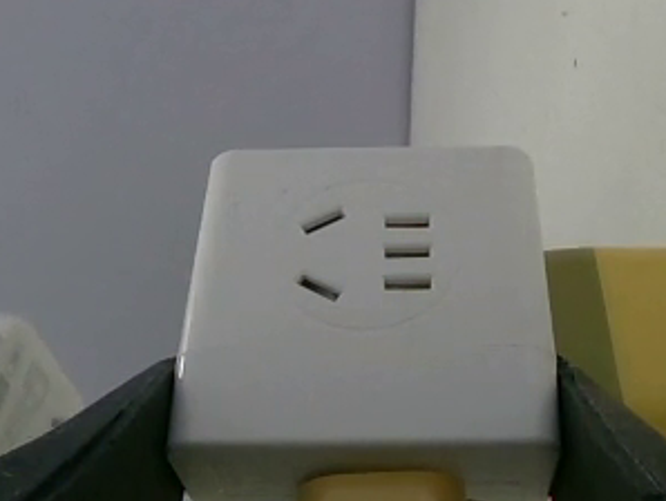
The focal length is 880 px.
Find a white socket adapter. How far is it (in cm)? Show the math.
Pixel: (369, 318)
Edge pixels: (180, 364), (553, 356)
Span in pixels = sqrt((553 - 180)^2 + (364 - 356)^2) = 373 px
True span: about 5.6 cm
Depth = focal length * true span / span in pixels = 880 * 5.6 / 373 = 13.2 cm
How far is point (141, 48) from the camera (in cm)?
77.6
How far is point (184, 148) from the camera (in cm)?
81.6
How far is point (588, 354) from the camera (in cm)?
15.8
